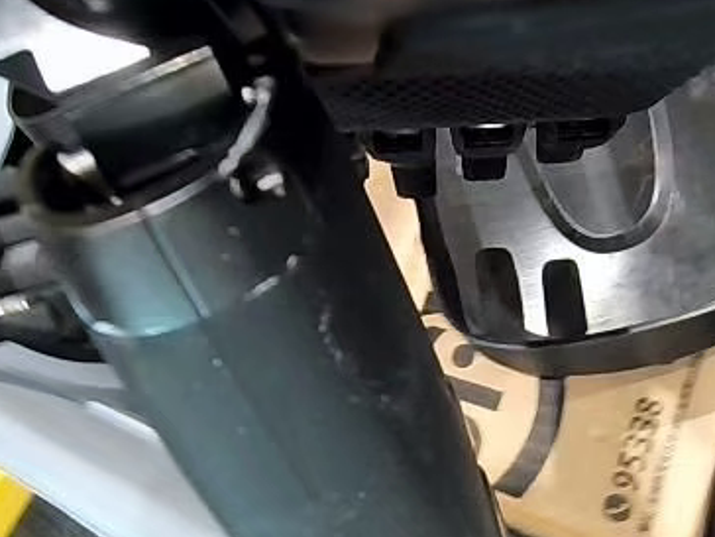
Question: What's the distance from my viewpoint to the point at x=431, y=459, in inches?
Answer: Around 2.7 inches

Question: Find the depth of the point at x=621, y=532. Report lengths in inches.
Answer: Around 6.8 inches

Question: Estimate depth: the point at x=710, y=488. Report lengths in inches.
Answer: Around 6.8 inches

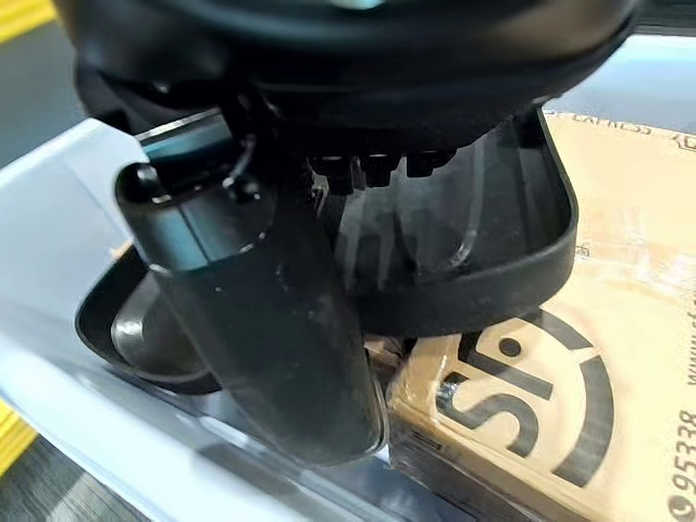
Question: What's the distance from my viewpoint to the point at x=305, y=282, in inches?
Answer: Around 2.4 inches

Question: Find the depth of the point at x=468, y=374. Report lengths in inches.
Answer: Around 5.3 inches

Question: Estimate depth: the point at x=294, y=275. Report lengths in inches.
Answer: Around 2.3 inches

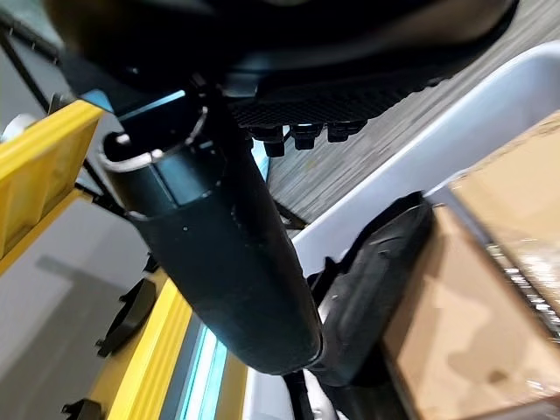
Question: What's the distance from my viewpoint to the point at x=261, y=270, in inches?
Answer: Around 2.7 inches

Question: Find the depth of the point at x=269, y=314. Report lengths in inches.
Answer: Around 3.0 inches

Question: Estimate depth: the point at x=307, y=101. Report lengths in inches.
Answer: Around 2.6 inches

